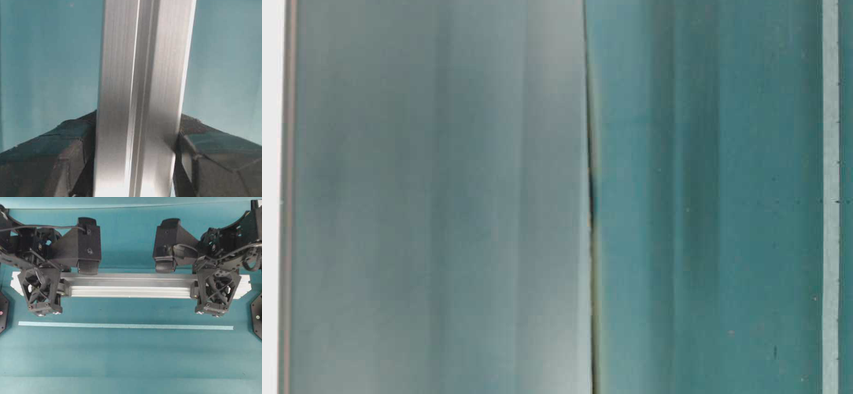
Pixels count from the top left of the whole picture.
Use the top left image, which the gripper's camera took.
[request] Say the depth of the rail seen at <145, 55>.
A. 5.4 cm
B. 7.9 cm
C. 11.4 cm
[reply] C. 11.4 cm
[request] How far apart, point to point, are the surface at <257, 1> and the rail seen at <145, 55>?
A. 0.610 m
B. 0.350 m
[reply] B. 0.350 m
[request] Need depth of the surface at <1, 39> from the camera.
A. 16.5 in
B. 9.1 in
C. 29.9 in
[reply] A. 16.5 in
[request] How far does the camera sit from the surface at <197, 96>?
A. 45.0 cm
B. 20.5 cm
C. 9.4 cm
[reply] A. 45.0 cm
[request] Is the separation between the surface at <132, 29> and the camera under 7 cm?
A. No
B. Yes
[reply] A. No
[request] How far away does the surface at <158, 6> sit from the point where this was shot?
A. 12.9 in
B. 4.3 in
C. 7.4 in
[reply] B. 4.3 in
